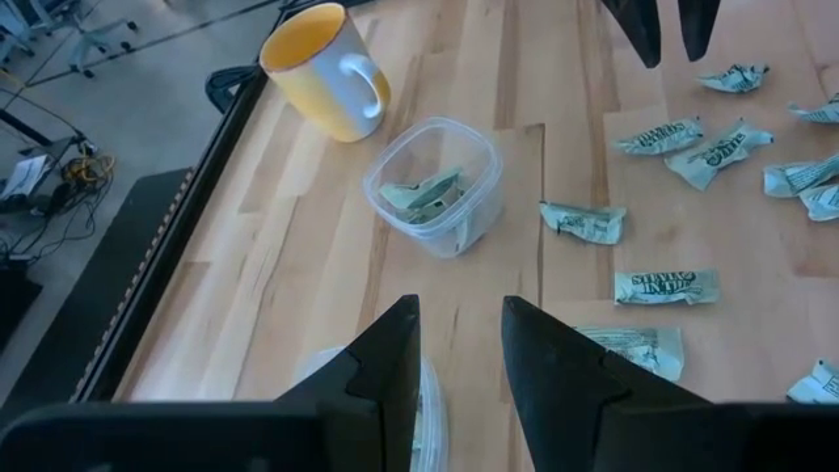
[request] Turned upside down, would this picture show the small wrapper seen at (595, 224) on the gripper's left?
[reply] yes
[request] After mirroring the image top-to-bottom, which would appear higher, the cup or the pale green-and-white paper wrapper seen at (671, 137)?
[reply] the pale green-and-white paper wrapper
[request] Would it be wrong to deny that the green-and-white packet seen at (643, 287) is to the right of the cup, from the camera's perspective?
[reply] yes
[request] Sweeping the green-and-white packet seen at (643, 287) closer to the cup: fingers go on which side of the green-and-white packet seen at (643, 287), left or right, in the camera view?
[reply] right
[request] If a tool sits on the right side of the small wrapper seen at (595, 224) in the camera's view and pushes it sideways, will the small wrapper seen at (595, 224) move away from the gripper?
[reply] no
